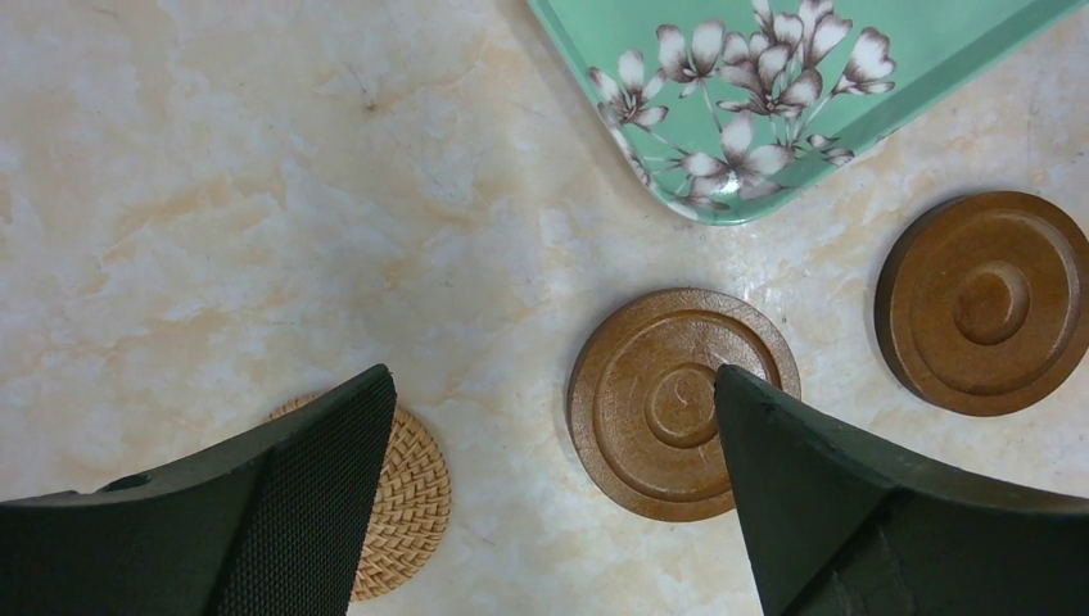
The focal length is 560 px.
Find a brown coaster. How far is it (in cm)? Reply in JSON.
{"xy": [686, 330], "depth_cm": 25.3}
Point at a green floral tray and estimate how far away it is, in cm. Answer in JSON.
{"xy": [746, 102], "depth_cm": 24.9}
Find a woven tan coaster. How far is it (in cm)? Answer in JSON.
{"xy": [410, 513], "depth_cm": 25.3}
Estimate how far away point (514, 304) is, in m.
0.25
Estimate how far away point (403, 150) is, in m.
0.24
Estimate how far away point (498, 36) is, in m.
0.24
